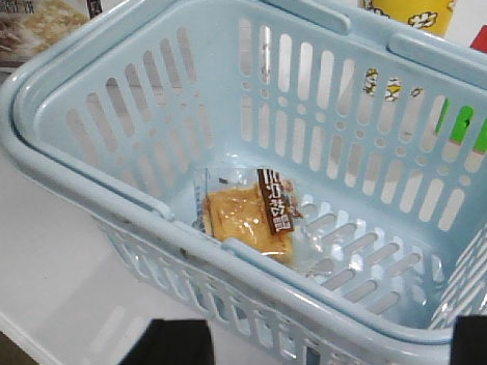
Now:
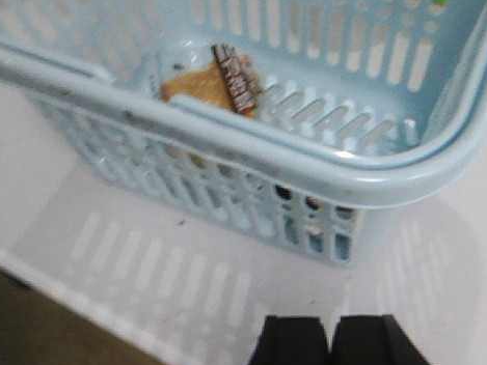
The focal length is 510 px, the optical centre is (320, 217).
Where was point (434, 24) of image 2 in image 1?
[468, 178]
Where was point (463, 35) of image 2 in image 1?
out of view
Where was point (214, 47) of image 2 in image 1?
[260, 170]
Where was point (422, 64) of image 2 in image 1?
[453, 207]
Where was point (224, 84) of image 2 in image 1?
[266, 203]
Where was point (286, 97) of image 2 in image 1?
[319, 217]
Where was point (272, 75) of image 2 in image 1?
[308, 194]
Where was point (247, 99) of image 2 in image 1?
[286, 220]
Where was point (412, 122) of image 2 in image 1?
[439, 261]
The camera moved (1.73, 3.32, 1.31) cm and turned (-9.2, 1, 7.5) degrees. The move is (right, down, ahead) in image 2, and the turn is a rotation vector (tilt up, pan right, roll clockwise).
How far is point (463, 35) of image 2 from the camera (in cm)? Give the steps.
Match in image 1: out of view, so can't triangulate
Depth by eye ≈ 36.2 cm
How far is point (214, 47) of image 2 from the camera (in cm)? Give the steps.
Match in image 1: (260, 170)
Lens distortion: small
Corrected for the turn = (260, 170) rotated by (9.2, -1, -7.5) degrees = (238, 95)
Disparity in y = 95 - 47 = 48 px
Pixels from centre = 95 - 217 = -122 px
Depth = (focal length × move down - pixels from centre × move ahead) / disparity = (510 × 3.32 - (-122) × 1.31) / 48 = (1693.2 - (-159.82)) / 48 = 1853.02 / 48 = 38.6 cm
